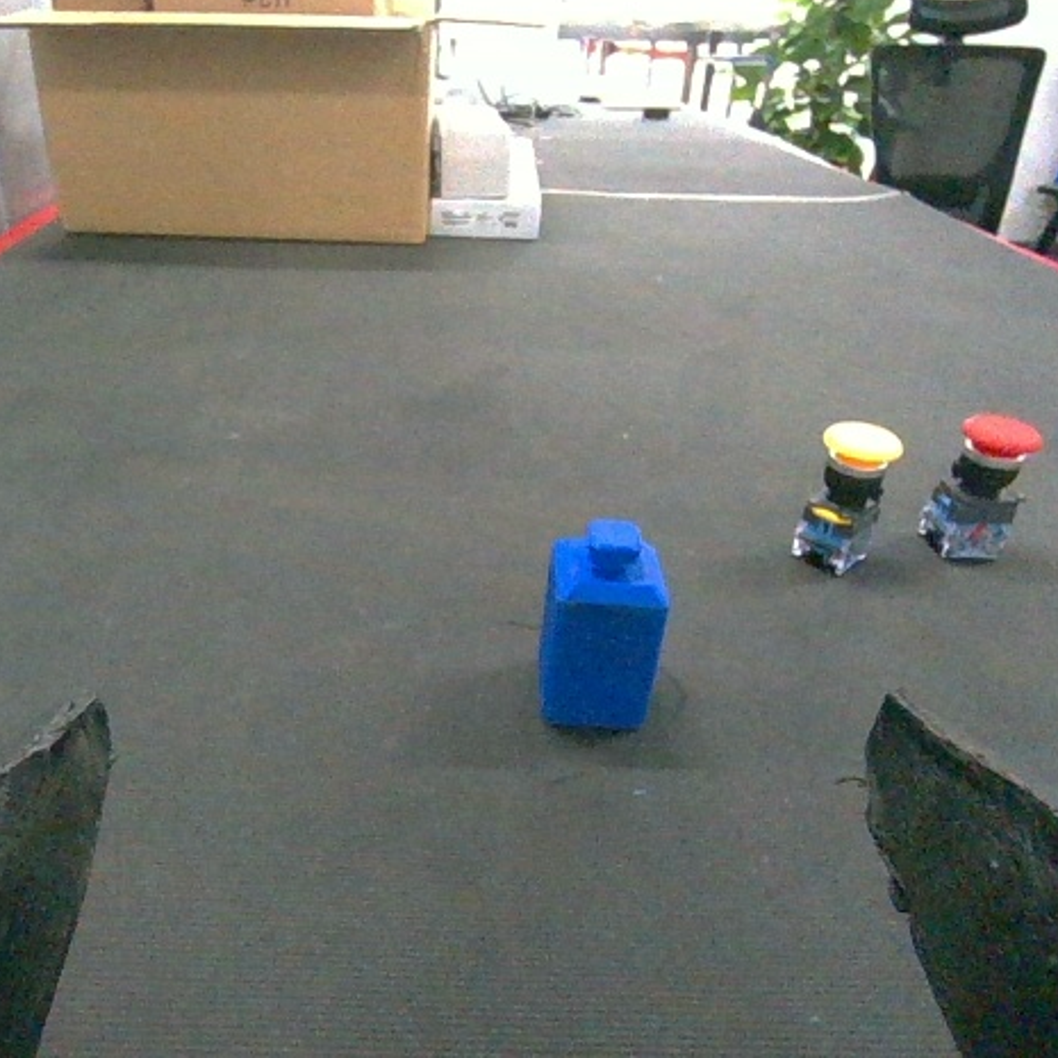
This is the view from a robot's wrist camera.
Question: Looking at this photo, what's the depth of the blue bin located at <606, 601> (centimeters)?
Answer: It's 37.1 cm away.

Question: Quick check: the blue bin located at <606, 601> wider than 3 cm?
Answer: Yes.

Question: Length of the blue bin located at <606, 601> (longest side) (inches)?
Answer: It measures roughly 3.7 in.

